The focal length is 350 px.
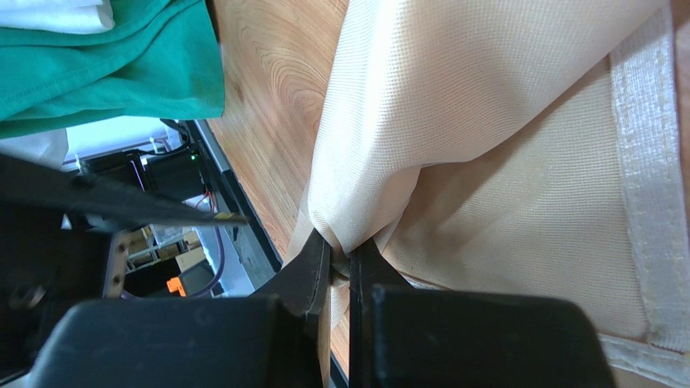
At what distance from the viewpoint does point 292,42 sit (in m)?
0.17

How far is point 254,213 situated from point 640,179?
337 mm

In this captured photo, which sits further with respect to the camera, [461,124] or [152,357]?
[461,124]

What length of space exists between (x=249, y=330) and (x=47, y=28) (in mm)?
288

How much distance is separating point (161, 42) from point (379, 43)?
0.23 meters

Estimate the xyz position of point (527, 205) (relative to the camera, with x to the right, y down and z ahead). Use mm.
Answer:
(48, 3, 90)

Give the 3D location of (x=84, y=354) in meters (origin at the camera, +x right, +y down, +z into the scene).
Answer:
(-0.023, 0.014, 0.031)

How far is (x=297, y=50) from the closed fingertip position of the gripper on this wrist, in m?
0.09

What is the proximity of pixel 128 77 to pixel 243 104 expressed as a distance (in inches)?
3.33

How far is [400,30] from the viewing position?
0.07 metres

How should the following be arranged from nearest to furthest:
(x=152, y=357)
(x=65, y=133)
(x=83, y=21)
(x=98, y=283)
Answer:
(x=152, y=357) < (x=98, y=283) < (x=83, y=21) < (x=65, y=133)

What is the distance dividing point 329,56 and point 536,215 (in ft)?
0.33

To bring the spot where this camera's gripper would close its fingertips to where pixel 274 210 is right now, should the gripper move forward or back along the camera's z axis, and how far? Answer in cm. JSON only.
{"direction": "forward", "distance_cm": 13.3}

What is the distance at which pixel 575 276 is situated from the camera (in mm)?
85

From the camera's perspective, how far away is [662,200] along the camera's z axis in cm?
6.5

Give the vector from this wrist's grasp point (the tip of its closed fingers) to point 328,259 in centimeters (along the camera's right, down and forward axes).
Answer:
(-0.3, 0.3, -4.5)

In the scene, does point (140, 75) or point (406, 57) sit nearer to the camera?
point (406, 57)

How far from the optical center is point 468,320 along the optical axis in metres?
0.03

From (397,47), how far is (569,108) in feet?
0.13

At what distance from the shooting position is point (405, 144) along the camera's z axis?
8.5 cm

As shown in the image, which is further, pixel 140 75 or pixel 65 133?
pixel 65 133

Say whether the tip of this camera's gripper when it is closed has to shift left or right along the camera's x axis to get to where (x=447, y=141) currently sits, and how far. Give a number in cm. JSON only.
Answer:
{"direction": "right", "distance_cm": 2.7}

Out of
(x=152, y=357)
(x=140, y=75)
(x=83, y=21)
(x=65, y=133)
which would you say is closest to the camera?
(x=152, y=357)

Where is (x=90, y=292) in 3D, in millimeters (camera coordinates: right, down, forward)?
(-144, 57, 197)

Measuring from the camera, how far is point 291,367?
4.8 centimetres

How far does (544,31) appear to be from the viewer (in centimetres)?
6.4

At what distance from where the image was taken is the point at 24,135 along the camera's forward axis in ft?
0.84
